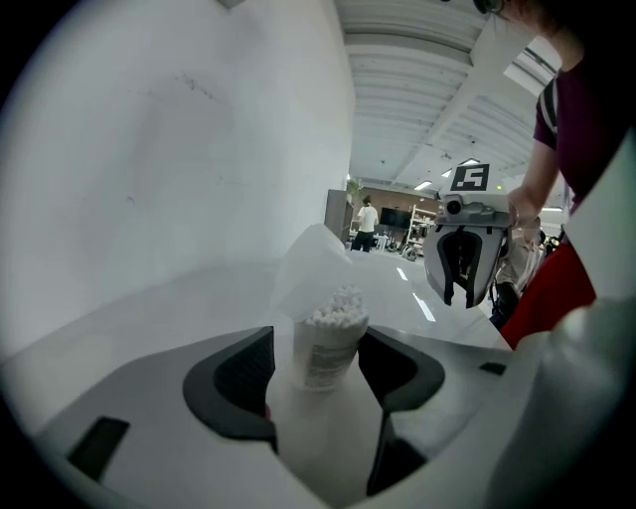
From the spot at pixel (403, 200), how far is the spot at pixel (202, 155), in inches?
185.0 inches.
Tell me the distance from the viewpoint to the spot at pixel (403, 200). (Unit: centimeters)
381.5 centimeters.
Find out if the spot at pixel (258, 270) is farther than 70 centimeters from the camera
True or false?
False.
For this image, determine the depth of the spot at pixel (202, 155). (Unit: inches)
7.5 inches.
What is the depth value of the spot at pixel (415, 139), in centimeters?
229.5 centimeters.
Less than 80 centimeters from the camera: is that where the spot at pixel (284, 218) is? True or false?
True.
